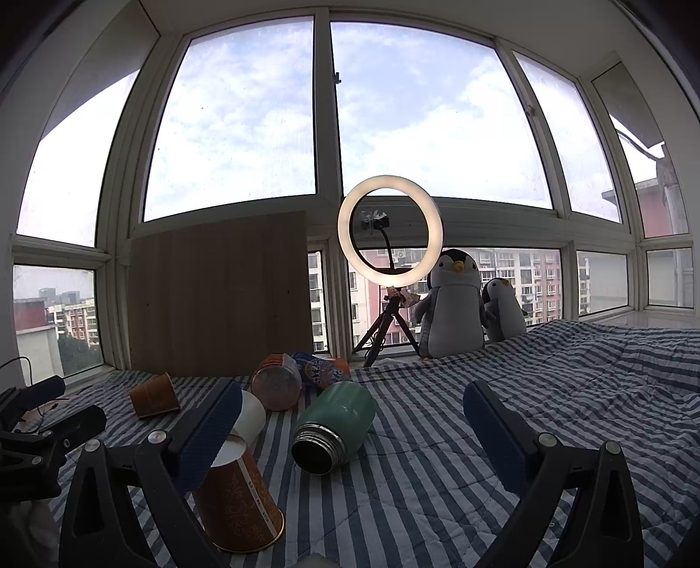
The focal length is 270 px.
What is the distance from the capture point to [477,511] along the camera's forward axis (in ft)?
0.499

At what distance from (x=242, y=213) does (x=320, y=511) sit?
0.666 meters

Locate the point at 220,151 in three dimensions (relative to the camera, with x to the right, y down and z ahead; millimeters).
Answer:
(-390, -451, 644)

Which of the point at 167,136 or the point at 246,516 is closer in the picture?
the point at 246,516

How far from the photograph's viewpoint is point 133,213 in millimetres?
602

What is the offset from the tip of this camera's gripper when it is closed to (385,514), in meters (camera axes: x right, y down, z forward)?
(0.027, 0.138, 0.041)

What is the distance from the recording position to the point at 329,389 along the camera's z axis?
1.059 feet

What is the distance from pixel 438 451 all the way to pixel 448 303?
1.439 feet

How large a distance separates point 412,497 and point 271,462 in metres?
0.158

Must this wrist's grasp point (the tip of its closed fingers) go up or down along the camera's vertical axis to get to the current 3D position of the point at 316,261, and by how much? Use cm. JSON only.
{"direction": "up", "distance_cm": 14.4}

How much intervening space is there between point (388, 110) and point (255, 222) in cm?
55.8

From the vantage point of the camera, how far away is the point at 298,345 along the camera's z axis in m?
0.599

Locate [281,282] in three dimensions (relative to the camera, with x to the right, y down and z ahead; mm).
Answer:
(-161, -46, 607)

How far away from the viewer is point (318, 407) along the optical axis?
28.1 centimetres

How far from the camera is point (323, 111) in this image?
0.653 m

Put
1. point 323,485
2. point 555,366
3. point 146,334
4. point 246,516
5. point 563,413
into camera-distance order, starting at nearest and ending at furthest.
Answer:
point 246,516 → point 323,485 → point 563,413 → point 555,366 → point 146,334

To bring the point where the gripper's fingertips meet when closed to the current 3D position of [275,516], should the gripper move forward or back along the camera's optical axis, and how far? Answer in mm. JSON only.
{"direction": "forward", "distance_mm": 24}

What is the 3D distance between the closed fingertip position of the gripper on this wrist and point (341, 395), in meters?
0.180

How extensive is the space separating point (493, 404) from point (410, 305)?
1.844 feet

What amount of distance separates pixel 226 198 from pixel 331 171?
11.87 inches

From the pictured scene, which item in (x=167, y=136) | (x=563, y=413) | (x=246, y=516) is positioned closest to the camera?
(x=246, y=516)

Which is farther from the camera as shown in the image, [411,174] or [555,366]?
[411,174]

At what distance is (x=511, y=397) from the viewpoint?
1.136 ft

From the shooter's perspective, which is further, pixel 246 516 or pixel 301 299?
pixel 301 299

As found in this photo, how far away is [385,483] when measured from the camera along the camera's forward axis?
21.4 cm

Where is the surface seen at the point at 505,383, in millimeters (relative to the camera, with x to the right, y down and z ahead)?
(271, 141, 403)

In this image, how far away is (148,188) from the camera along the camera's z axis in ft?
2.045
